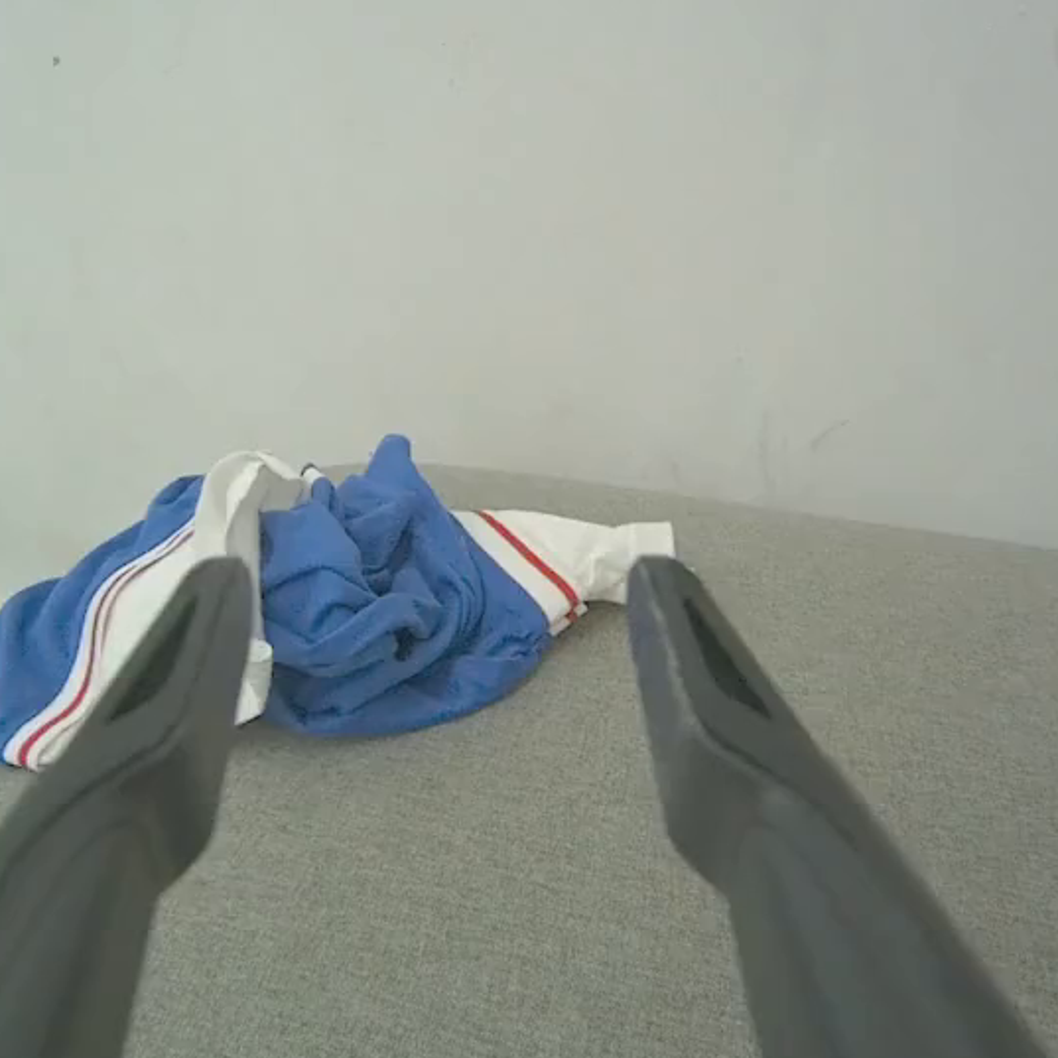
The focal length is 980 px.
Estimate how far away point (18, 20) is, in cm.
70.4
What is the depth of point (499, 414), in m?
0.725
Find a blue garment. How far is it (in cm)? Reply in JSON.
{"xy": [404, 627], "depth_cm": 34.4}
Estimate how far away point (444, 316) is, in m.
0.703
